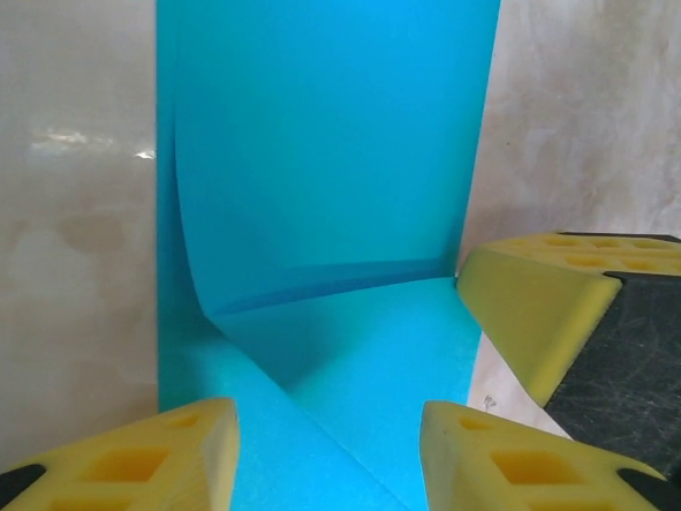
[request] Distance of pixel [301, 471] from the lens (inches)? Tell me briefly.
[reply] Somewhere near 4.9 in.
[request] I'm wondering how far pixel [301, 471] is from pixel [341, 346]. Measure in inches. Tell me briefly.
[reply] roughly 1.5 in
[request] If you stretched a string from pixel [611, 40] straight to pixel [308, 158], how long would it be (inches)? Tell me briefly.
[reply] approx 6.3 in
